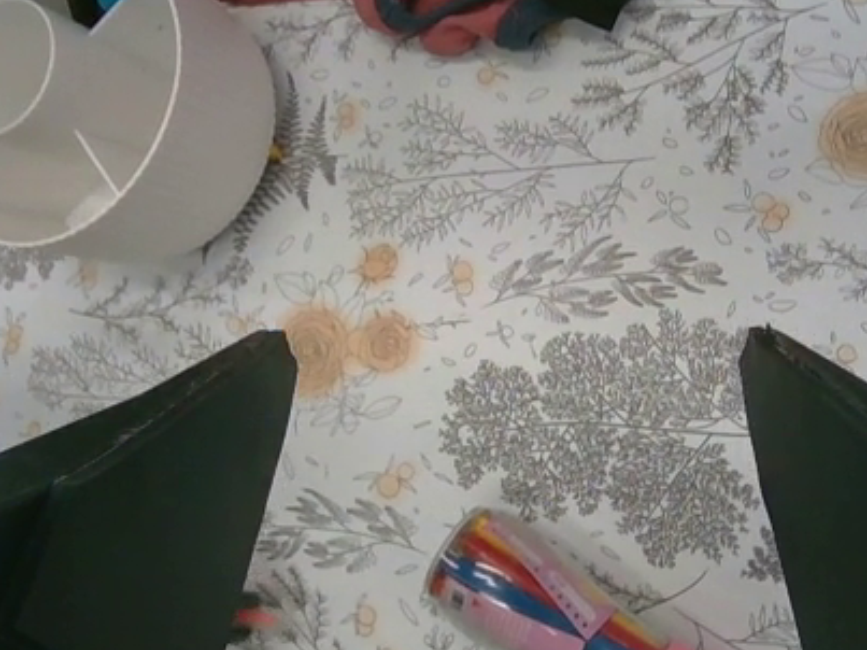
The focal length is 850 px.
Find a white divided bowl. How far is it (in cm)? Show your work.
Position in the image: (115, 143)
Endpoints: (71, 256), (120, 0)
Size in pixels = √((120 - 71)² + (256 - 0)²) = 261 px
Physical size ≈ 11.5 cm
Distance = focal length · physical size / size in pixels = 850 · 11.5 / 261 = 37.5 cm
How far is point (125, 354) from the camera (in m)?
0.46
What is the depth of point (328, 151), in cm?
43.8
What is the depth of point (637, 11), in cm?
39.8
